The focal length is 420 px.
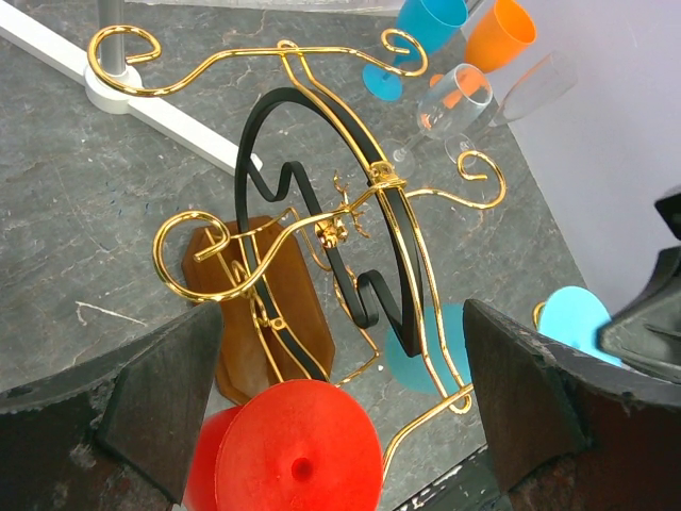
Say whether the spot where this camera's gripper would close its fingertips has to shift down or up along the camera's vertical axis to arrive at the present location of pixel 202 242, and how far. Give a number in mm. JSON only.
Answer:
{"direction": "up", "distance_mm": 33}

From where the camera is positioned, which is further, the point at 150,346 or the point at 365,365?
the point at 365,365

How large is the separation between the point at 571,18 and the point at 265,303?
705 mm

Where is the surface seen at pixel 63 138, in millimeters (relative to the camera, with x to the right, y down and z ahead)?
(-306, -125, 442)

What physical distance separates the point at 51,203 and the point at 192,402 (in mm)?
405

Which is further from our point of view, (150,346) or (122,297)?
(122,297)

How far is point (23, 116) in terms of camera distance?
1.419 feet

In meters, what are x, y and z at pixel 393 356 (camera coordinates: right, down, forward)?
(0.043, 0.094, 0.385)

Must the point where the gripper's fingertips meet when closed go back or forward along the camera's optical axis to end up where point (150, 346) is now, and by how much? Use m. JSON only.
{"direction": "back", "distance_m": 0.048}

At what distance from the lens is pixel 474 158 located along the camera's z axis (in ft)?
2.369

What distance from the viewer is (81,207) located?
1.407 ft

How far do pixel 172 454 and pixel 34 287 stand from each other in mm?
380

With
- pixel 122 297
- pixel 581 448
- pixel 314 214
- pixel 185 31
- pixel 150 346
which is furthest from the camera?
pixel 185 31

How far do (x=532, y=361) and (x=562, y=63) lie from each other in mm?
587

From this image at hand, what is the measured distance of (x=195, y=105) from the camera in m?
0.522

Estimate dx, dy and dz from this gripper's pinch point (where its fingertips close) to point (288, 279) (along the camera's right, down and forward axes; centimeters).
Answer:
(-6.6, 1.0, 33.9)

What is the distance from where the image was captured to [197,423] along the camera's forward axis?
12.3 centimetres

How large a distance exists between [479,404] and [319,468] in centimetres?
8.7

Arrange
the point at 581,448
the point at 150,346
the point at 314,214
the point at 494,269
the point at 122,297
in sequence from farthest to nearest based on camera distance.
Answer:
the point at 494,269, the point at 122,297, the point at 314,214, the point at 150,346, the point at 581,448

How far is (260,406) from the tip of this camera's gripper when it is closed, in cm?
6.8

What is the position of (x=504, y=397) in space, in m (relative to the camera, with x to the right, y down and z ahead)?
(0.042, 0.038, 0.110)

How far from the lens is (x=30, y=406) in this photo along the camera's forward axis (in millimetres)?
64

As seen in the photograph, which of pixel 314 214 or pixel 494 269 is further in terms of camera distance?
pixel 494 269

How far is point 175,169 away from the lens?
485 mm

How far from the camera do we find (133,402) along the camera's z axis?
0.087 meters

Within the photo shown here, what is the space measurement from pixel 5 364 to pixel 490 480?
552 millimetres

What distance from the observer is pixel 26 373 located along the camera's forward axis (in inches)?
14.44
